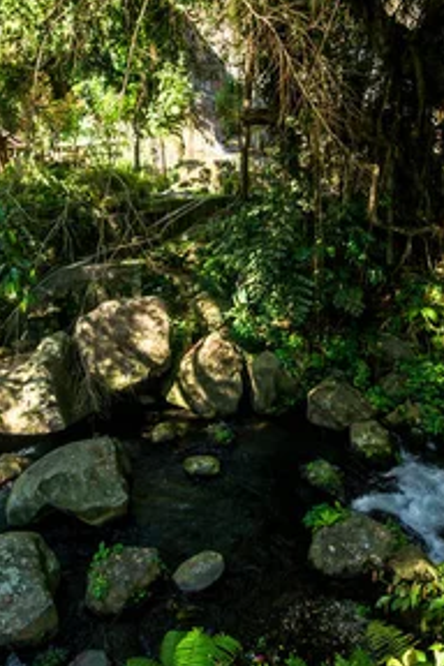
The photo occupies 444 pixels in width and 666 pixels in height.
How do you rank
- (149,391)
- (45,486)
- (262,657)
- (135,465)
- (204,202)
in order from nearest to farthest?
1. (262,657)
2. (45,486)
3. (135,465)
4. (149,391)
5. (204,202)

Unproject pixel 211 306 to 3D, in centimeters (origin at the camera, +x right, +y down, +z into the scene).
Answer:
(-14, -34, 633)

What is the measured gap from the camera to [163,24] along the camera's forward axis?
5.02 meters

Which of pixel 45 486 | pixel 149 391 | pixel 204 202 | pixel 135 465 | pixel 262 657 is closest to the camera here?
pixel 262 657

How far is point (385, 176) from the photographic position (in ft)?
18.2

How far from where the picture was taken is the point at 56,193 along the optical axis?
5.72 metres

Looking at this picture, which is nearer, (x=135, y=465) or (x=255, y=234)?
(x=135, y=465)

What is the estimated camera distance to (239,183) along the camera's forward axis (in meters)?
6.64

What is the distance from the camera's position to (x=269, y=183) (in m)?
6.11

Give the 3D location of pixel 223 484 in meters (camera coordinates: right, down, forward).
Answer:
(-0.01, 1.21, 4.76)

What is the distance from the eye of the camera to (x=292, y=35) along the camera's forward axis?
4.40m

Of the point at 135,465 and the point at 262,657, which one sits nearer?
the point at 262,657

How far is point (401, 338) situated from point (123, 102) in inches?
145

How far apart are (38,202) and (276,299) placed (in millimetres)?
2634

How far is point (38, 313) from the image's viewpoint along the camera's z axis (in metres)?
6.41

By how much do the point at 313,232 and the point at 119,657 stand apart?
4206 mm

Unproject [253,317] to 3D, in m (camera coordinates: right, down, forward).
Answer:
(0.31, -0.19, 5.92)

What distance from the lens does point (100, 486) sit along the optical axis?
4.25 metres

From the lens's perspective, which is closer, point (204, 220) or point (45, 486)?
point (45, 486)

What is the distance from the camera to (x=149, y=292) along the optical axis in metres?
6.70

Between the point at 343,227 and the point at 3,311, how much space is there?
4065mm

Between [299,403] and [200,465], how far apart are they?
133cm

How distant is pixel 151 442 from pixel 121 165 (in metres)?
4.18
